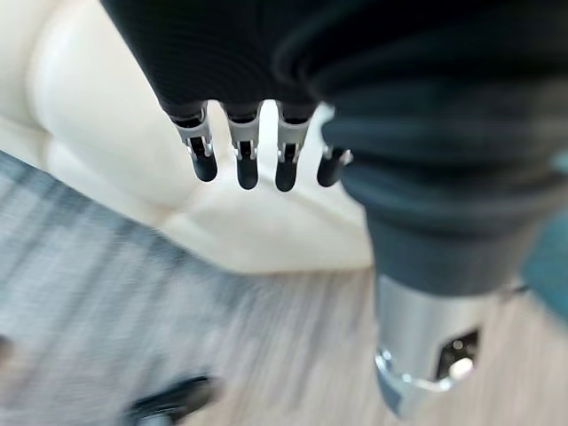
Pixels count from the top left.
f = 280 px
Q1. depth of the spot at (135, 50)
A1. 7.1 cm

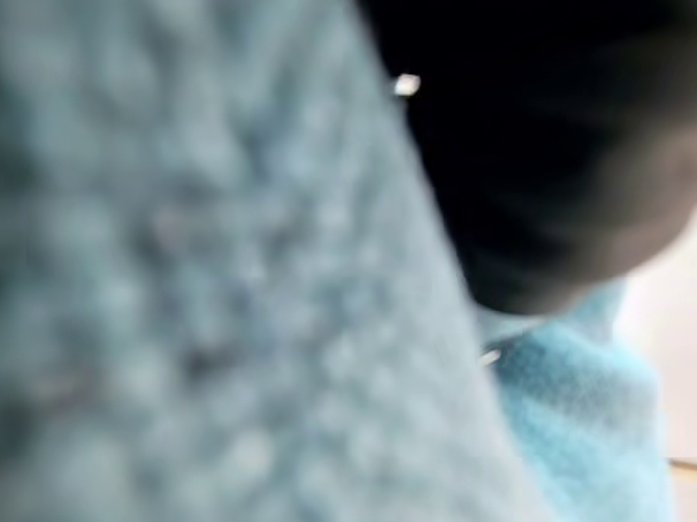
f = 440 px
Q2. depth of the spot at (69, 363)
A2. 6.7 cm

